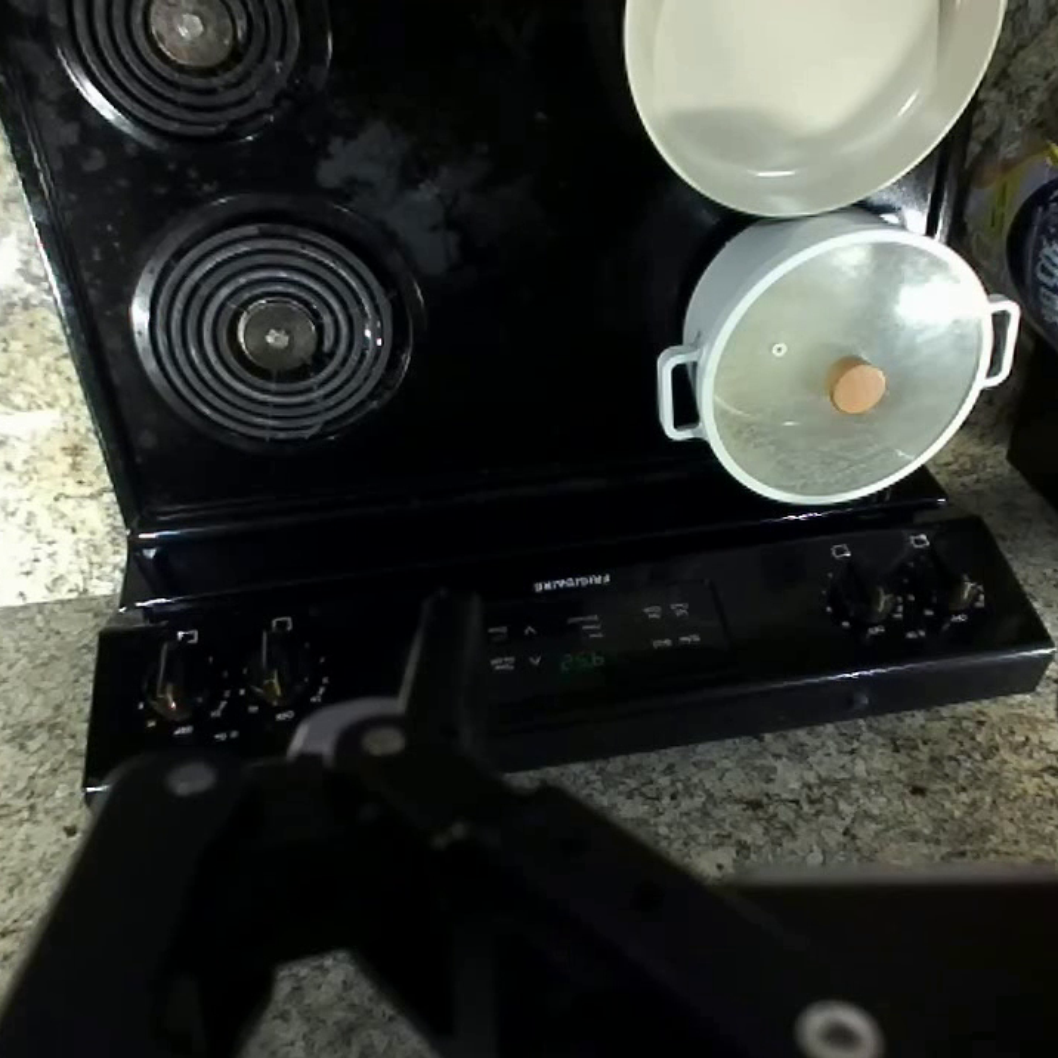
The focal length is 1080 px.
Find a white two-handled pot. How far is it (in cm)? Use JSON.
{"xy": [848, 345], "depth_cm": 86.6}
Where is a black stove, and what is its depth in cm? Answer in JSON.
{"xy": [376, 234], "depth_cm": 83.0}
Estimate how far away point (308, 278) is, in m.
0.83
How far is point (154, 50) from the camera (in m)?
0.73
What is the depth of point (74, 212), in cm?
78.2
